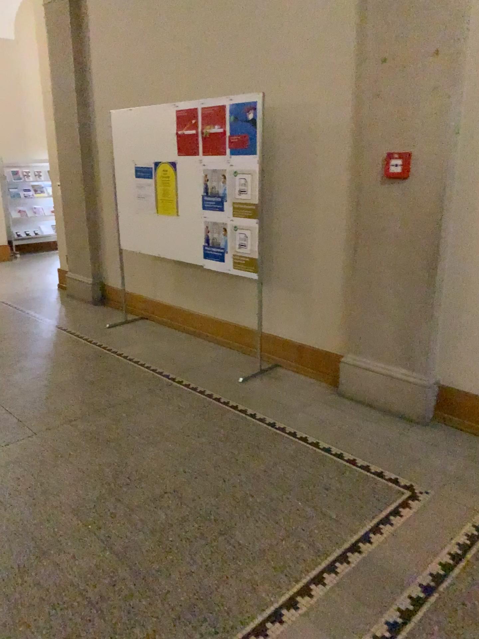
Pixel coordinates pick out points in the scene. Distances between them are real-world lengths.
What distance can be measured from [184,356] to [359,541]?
233 cm

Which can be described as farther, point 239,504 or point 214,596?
point 239,504

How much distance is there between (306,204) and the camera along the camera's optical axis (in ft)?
12.0

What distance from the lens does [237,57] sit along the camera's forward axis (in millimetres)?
3842

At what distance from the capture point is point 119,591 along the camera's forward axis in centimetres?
194

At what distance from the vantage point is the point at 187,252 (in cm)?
422

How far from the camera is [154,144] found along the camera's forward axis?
170 inches

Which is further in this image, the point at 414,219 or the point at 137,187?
the point at 137,187

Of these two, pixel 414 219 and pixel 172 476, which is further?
pixel 414 219

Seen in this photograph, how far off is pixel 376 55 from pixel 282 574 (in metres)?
2.67

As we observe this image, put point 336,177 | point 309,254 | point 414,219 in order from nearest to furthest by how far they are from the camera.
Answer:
point 414,219 → point 336,177 → point 309,254

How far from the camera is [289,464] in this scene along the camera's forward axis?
2750 millimetres

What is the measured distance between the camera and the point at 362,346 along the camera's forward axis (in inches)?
134

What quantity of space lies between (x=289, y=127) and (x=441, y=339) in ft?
5.70

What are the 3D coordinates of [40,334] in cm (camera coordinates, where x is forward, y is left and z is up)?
(477, 179, -20)

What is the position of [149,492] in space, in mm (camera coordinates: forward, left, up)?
(2510, 421, -850)

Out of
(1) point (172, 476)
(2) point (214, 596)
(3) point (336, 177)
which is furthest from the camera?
(3) point (336, 177)

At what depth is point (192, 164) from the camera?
4.03m

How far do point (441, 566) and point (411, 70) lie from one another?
2410 millimetres

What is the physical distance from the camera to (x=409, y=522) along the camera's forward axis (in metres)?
2.31

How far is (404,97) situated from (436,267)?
0.95 meters

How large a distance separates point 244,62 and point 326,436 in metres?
2.66

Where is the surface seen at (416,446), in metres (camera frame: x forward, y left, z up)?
(2.89, -0.97, -0.73)
